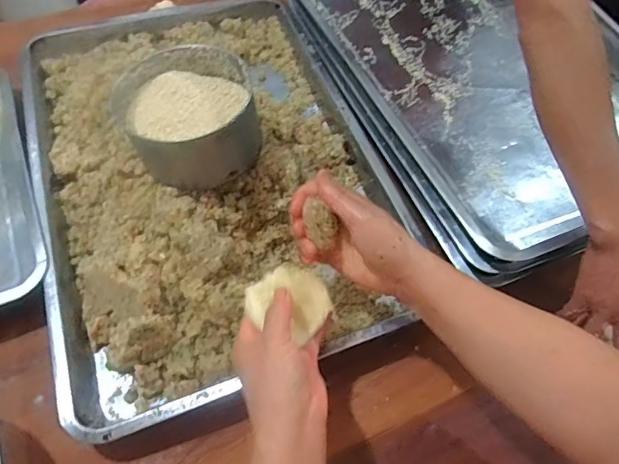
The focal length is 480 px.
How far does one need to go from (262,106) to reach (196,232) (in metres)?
0.211

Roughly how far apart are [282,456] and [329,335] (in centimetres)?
17.5

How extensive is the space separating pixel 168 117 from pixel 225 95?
2.61 inches

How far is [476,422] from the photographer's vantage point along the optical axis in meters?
0.464

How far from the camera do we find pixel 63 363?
1.522ft

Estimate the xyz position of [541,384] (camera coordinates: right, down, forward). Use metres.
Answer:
(0.177, 0.116, 0.350)

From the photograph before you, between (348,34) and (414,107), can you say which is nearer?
(414,107)

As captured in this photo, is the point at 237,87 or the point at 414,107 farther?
the point at 414,107

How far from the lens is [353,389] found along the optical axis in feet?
1.597

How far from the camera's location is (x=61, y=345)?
1.557 feet

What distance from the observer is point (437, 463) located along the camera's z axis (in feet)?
1.464

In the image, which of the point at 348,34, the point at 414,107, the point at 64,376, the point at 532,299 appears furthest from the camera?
the point at 348,34

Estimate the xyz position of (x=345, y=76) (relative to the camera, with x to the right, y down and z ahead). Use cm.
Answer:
(5.0, -20.6, 64.4)

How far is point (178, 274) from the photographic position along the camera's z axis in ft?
1.618

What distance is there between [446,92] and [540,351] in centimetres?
41.7

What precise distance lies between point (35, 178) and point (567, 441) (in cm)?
60.4

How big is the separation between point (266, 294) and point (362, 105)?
31.4 centimetres

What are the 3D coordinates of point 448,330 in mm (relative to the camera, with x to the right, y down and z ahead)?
(118, 83, 394)

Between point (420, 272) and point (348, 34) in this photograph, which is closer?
point (420, 272)

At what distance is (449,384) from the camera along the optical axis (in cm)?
48.7

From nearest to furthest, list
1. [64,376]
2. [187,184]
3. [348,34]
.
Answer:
1. [64,376]
2. [187,184]
3. [348,34]

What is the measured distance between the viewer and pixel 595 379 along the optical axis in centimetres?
33.3

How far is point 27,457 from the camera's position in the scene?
0.461 m
